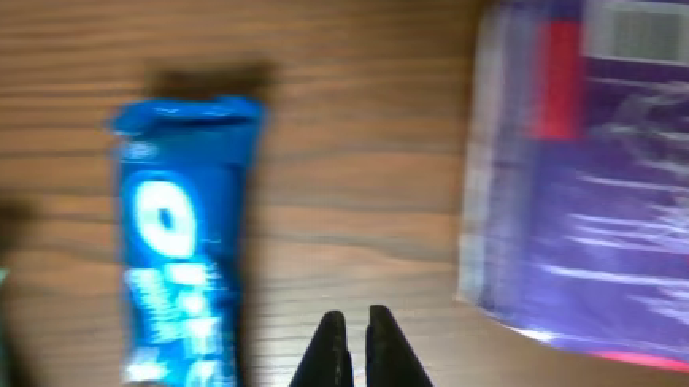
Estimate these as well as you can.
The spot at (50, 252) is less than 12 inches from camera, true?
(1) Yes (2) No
(1)
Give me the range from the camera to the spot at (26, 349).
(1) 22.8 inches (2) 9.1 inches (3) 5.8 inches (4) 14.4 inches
(2)
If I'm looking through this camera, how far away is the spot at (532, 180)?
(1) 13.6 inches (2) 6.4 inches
(2)
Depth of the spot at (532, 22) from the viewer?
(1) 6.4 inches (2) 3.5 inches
(1)
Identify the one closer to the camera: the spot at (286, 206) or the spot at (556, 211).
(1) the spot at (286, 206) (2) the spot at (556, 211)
(2)
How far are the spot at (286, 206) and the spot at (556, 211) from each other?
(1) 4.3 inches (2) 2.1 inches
(1)
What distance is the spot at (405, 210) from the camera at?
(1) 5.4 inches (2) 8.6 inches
(2)
